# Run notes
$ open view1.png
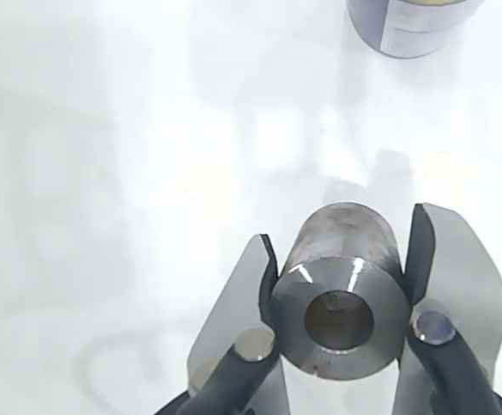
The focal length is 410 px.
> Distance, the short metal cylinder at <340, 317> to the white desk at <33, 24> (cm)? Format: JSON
{"answer_cm": 17.2}
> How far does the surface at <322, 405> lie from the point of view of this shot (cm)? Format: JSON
{"answer_cm": 19.7}
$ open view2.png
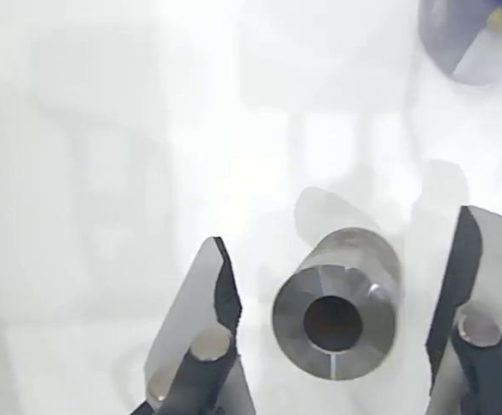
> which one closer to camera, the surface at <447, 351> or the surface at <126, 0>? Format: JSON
{"answer": "surface at <447, 351>"}
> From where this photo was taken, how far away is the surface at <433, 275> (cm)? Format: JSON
{"answer_cm": 15.3}
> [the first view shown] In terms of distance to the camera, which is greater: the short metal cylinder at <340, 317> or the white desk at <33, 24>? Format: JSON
{"answer": "white desk"}
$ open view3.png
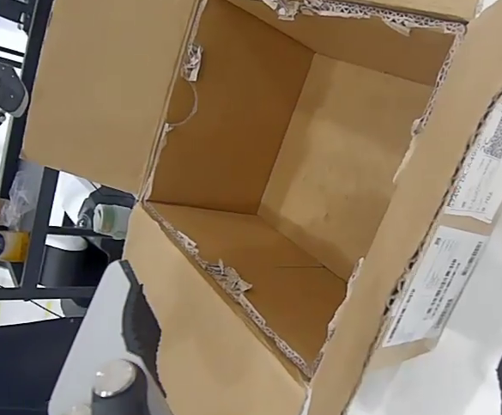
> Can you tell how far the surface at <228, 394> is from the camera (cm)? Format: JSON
{"answer_cm": 32.4}
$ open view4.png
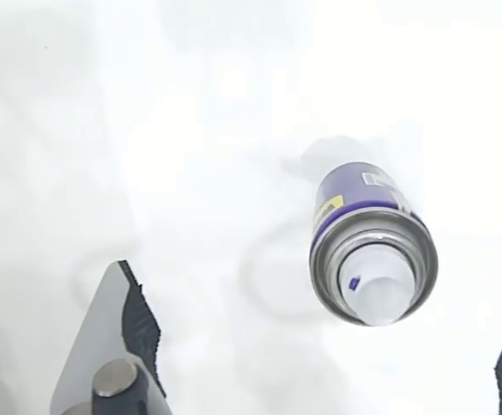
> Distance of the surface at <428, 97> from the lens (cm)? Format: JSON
{"answer_cm": 19.5}
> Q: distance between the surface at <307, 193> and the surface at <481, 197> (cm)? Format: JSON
{"answer_cm": 9.5}
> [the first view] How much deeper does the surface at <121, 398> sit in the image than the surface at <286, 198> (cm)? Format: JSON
{"answer_cm": 4.9}
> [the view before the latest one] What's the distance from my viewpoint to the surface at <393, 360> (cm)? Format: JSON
{"answer_cm": 31.3}
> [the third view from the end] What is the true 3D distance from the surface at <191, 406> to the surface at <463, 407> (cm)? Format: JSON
{"answer_cm": 4.9}
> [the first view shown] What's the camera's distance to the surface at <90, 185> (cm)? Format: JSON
{"answer_cm": 20.0}
